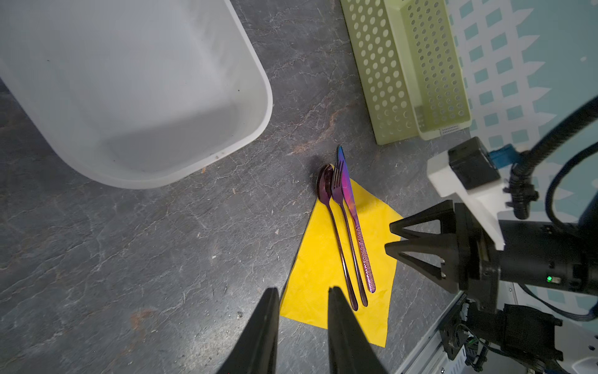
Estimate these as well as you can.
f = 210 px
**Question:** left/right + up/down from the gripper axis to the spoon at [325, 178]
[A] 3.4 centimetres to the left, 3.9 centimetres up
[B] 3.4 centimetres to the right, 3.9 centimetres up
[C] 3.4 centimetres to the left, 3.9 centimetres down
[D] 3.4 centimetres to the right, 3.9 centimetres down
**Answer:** D

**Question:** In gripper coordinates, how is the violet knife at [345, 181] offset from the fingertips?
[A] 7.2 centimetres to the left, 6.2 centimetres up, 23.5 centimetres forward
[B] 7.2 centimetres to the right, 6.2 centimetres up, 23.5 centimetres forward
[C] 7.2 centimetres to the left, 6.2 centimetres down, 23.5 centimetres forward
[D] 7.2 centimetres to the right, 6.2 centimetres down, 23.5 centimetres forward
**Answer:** D

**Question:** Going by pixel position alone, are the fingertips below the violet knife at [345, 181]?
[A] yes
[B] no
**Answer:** A

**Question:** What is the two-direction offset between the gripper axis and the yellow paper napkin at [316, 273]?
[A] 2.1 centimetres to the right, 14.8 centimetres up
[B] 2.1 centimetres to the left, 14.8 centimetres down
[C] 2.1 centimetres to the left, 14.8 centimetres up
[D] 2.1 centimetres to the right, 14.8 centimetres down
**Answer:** D

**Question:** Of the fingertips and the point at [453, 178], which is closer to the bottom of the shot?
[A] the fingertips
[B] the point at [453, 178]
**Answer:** A

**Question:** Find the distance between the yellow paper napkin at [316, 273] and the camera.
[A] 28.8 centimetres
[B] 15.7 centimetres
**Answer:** A

